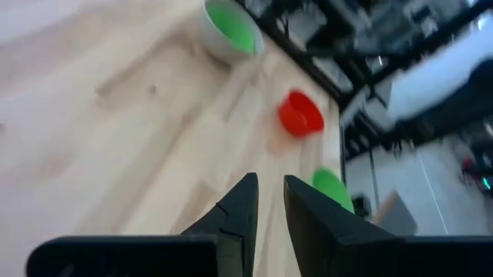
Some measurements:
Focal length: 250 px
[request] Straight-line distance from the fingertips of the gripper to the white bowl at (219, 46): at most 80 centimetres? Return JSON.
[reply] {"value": true}
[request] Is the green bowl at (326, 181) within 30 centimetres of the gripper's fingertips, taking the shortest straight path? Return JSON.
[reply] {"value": false}
